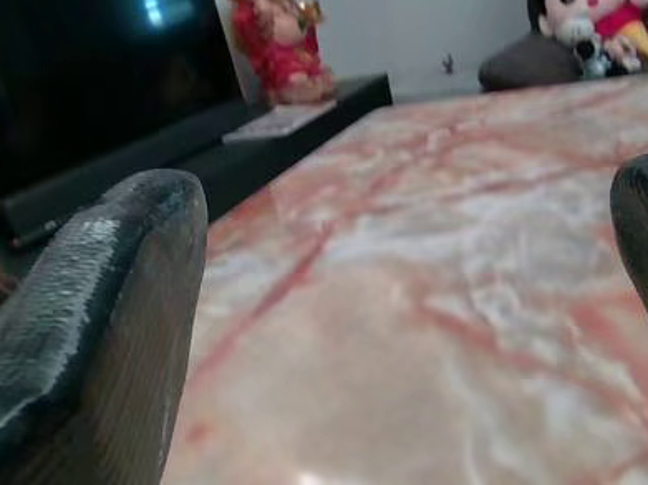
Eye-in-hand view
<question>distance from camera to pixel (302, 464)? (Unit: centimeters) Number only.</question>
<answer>29.1</answer>
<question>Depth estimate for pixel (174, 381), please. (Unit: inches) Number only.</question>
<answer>3.3</answer>
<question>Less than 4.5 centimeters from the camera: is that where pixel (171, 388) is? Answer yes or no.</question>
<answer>No.</answer>
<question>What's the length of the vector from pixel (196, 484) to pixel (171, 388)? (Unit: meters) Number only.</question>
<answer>0.233</answer>
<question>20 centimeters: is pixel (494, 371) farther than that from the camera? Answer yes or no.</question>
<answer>Yes.</answer>
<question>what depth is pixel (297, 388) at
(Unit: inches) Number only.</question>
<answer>13.6</answer>
